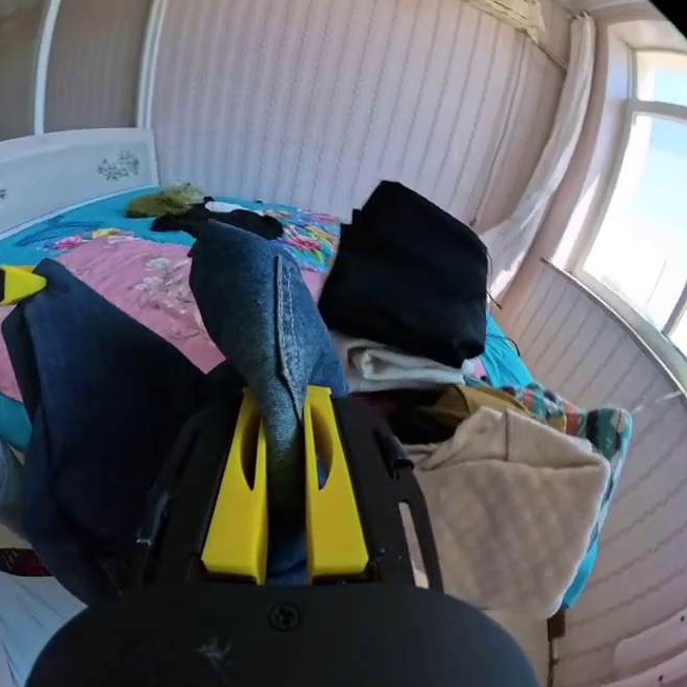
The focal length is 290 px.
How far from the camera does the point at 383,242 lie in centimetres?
52.0

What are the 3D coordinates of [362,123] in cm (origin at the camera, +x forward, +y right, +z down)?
(184.4, 20.2, -158.3)

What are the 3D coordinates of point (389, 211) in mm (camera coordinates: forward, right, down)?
(517, 89, -239)

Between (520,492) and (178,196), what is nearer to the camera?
(520,492)

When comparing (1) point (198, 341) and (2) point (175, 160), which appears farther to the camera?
(2) point (175, 160)

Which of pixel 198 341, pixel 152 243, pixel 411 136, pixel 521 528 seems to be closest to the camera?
pixel 521 528

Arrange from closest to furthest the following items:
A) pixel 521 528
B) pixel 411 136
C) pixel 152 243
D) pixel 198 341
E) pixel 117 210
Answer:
1. pixel 521 528
2. pixel 198 341
3. pixel 152 243
4. pixel 117 210
5. pixel 411 136

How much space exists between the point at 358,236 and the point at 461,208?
2025 mm

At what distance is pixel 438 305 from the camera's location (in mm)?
500

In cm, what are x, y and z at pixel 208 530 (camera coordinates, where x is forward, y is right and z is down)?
(5.5, -3.1, 4.4)

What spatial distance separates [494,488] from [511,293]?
6.997 ft

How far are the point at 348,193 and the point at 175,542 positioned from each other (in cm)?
238.2

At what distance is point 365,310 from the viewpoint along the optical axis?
0.48 metres

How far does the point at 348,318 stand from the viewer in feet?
1.59

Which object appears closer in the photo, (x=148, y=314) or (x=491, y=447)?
(x=491, y=447)

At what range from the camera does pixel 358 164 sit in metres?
2.00

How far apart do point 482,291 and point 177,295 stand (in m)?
0.80

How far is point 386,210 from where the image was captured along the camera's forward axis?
0.52m

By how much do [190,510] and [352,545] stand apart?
0.04 meters

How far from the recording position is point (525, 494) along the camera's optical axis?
1.096 ft

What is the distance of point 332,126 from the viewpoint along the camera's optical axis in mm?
1854

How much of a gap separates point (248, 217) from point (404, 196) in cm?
112.0

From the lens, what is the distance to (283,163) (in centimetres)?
198.6
